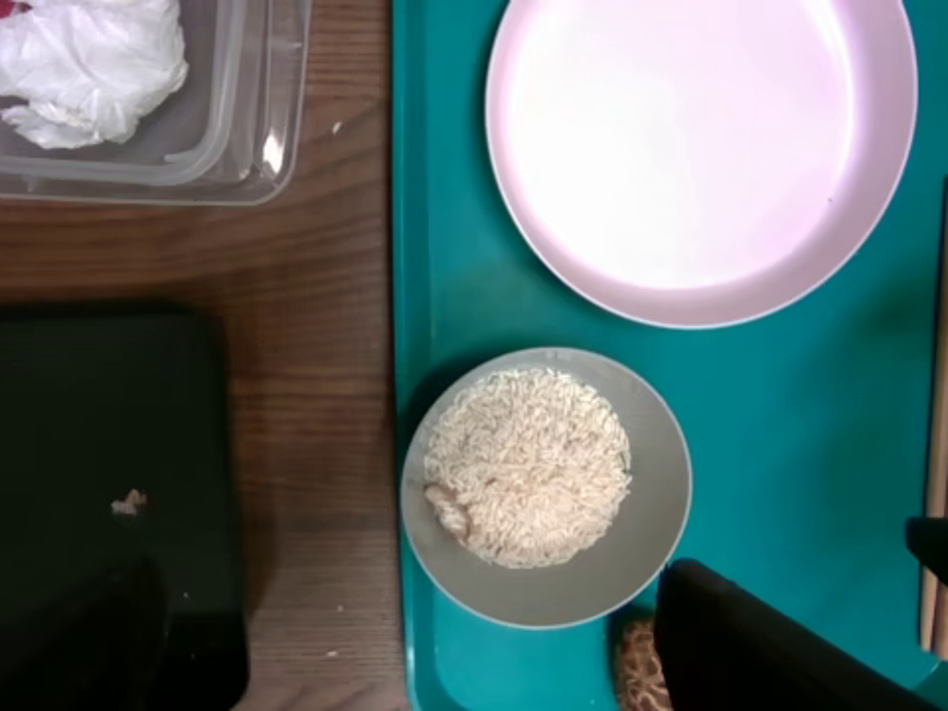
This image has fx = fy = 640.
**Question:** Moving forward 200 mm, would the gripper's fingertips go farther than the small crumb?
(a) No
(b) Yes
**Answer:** b

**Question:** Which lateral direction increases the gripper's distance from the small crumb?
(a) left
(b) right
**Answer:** b

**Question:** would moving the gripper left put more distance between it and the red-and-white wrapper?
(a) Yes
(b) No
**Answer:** b

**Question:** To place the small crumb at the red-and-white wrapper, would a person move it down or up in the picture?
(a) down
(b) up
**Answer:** b

